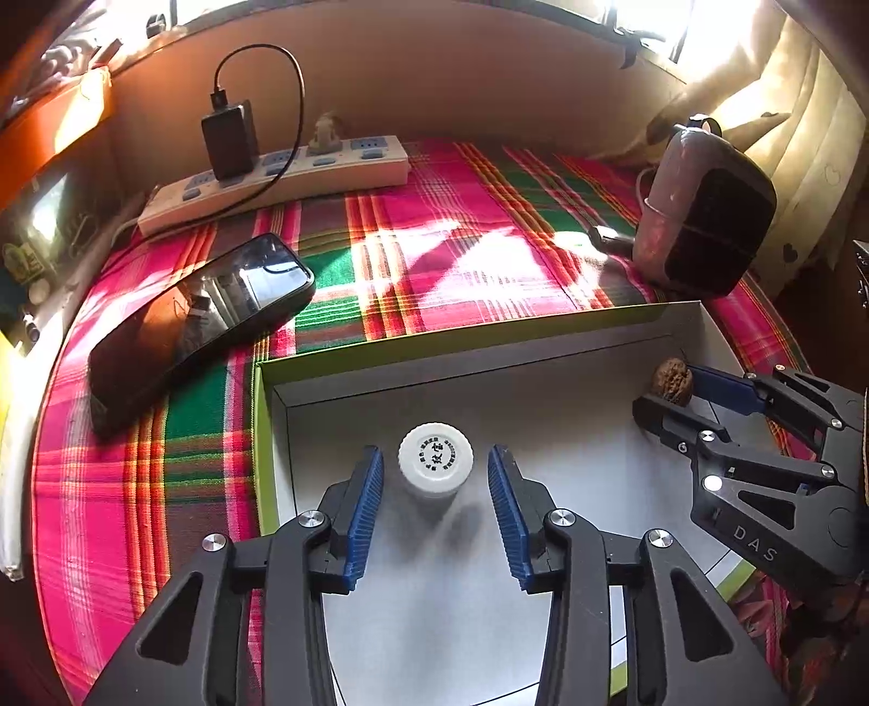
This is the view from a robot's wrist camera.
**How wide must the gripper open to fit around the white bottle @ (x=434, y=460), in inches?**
roughly 1.0 in

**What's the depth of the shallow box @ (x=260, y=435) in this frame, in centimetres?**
Roughly 10.0 cm.

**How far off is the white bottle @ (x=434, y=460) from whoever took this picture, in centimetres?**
Its depth is about 11.4 cm.

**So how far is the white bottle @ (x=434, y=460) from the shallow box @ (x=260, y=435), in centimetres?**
roughly 6.1 cm

